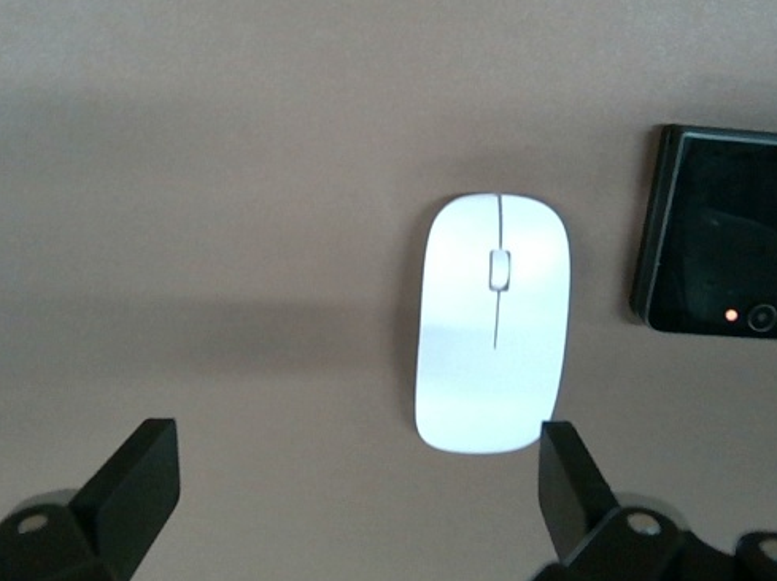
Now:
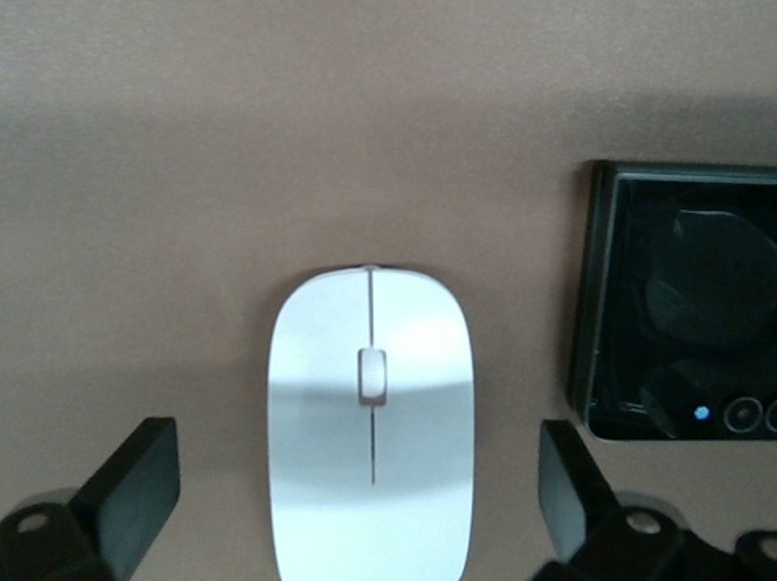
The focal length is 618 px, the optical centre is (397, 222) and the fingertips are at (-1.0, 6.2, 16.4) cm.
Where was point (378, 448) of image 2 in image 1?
[500, 324]
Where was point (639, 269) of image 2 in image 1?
[692, 205]
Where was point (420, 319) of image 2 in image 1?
[535, 231]
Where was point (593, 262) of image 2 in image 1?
[658, 199]
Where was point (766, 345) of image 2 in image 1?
out of view
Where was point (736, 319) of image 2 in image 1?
[761, 246]
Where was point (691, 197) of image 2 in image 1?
[735, 153]
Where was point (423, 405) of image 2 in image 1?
[533, 294]
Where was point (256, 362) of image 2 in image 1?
[407, 262]
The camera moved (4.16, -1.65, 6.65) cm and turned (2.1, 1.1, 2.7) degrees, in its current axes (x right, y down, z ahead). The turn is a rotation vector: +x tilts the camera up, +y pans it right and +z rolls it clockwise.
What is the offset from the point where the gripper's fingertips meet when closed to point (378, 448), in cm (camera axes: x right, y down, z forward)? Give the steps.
Match in image 1: (500, 324)
Lens distortion: small
With the camera's turn undone = (500, 324) rotated by (-2.1, -1.1, -2.7) degrees = (494, 342)
Shift in x = 494 - 378 = 116 px
Pixels from centre = 494 - 397 = 97 px
Depth = (focal length · move right - pixels from centre · move ahead) / shift = (618 · 4.16 - 97 · 6.65) / 116 = (2570.88 - 645.05) / 116 = 1925.83 / 116 = 16.6 cm
Right of the camera = (x - centre x) · depth / focal length = (378 - 397) · 16.6 / 618 = -0.5 cm
Down from the camera = (y - centre y) · depth / focal length = (448 - 222) · 16.6 / 618 = 6.1 cm
Offset = (right, down, depth) - fingertips = (-0.5, 6.1, 16.6) - (-1.0, 6.2, 16.4) = (0.5, -0.1, 0.2) cm
Between the fingers? yes
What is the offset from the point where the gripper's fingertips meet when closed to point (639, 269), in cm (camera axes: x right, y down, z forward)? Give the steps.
Match in image 1: (692, 205)
Lens distortion: small
With the camera's turn undone = (692, 205) rotated by (-2.1, -1.1, -2.7) degrees = (677, 214)
Shift in y = 214 - 269 = -55 px
Pixels from centre = 214 - 222 = -8 px
Depth = (focal length · move down - pixels from centre · move ahead) / shift = (618 · (-1.65) - (-8) · 6.65) / (-55) = (-1019.7 - (-53.2)) / (-55) = -966.5 / (-55) = 17.6 cm
Right of the camera = (x - centre x) · depth / focal length = (639 - 397) · 17.6 / 618 = 6.9 cm
Down from the camera = (y - centre y) · depth / focal length = (269 - 222) · 17.6 / 618 = 1.3 cm
Offset = (right, down, depth) - fingertips = (6.9, 1.3, 17.6) - (-1.0, 6.2, 16.4) = (7.9, -4.9, 1.2) cm
Between the fingers? no
